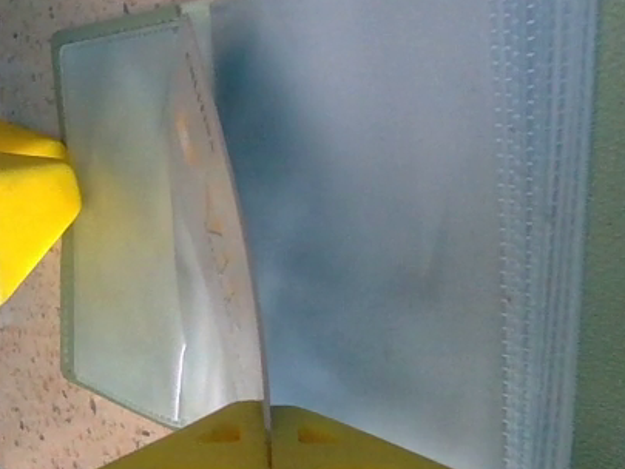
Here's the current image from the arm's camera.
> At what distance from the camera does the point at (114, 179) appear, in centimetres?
~16.2 centimetres
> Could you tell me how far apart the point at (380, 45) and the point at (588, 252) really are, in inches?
~1.9 inches
